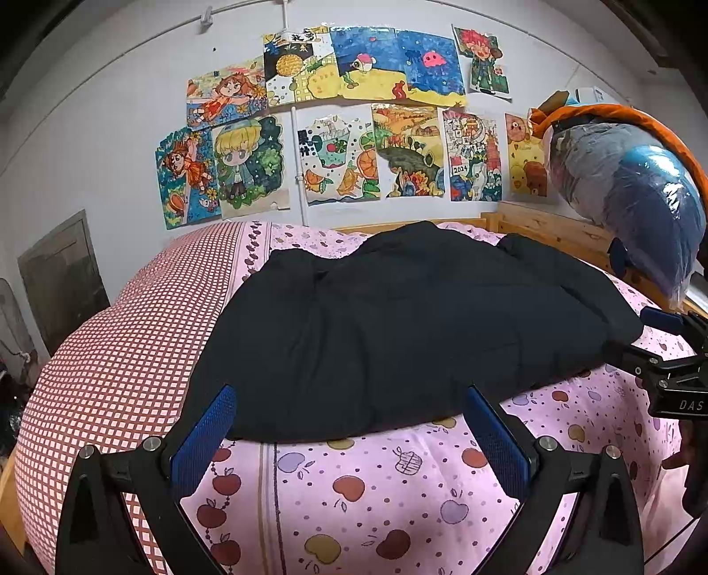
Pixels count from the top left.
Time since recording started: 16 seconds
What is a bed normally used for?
A bed is normally used for sleeping or resting.
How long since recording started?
It has been 16 seconds since recording started.
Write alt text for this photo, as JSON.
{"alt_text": "A black item lies on a pink fruit-print sheet, with colourful children's drawings on the white wall behind and gripper fingers in the foreground."}
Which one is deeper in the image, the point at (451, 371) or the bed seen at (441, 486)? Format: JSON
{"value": "point at (451, 371)"}
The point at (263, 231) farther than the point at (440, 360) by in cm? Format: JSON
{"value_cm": 42.3}
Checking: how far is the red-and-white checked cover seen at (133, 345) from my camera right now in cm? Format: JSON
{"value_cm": 24.4}
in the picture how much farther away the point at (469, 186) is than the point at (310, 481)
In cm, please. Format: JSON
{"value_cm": 78.0}
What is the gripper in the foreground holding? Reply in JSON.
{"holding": null}
